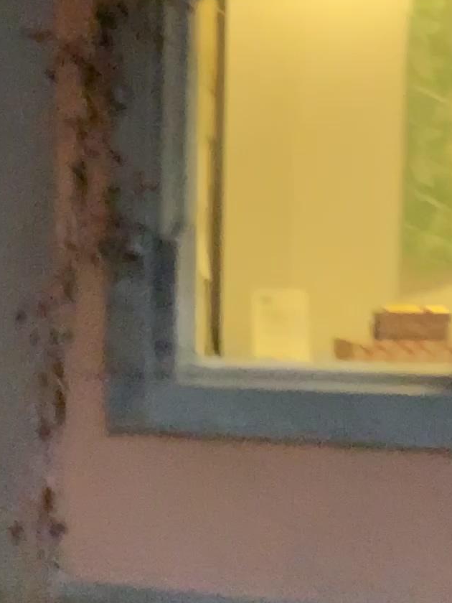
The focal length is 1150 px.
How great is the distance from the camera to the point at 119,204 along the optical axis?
2.71m

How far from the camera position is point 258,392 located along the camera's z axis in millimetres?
2606

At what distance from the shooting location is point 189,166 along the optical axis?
2884mm

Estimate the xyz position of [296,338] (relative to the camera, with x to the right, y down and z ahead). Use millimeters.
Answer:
(203, 107, 3350)

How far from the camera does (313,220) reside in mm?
3427

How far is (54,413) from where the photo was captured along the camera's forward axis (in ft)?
8.94

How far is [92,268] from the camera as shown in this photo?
2.72 m

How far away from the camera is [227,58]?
3.50m

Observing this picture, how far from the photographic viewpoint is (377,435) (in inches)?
99.9

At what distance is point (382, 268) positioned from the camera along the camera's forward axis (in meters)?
3.37
